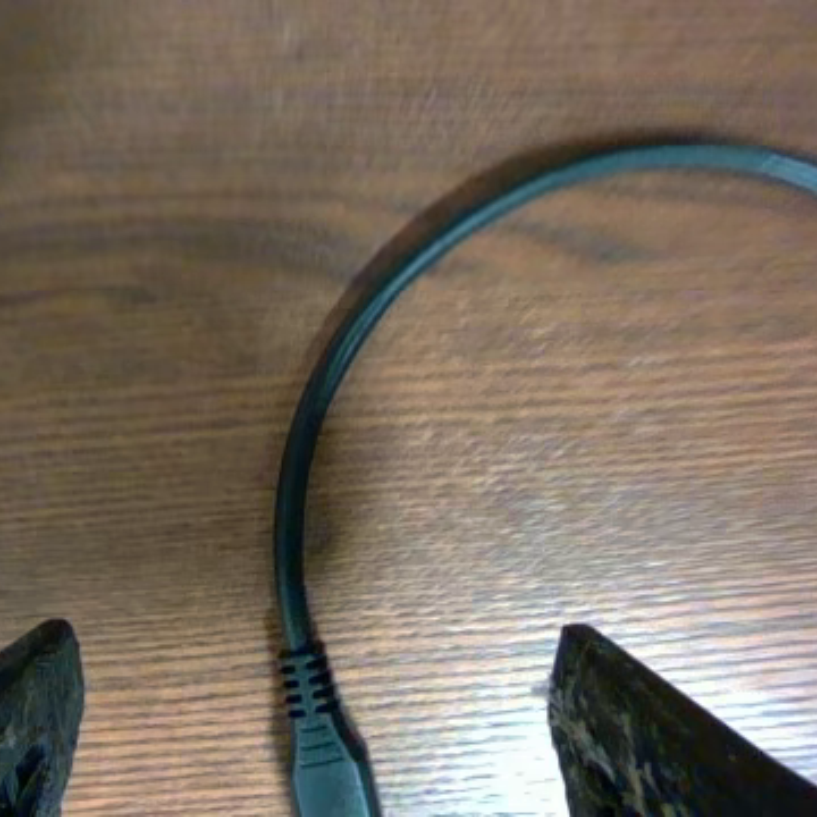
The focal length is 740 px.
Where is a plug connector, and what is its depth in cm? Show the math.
Location: (323, 768)
Endpoints: (290, 741), (352, 728)
Span in the image = √((352 - 290)² + (741 - 728)²) = 63 px
Real span ≈ 1.2 cm
Depth = focal length × real span / span in the image = 740 × 1.2 / 63 = 14.1 cm
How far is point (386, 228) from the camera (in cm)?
14.9
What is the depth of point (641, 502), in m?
0.145
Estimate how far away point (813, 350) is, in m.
0.149
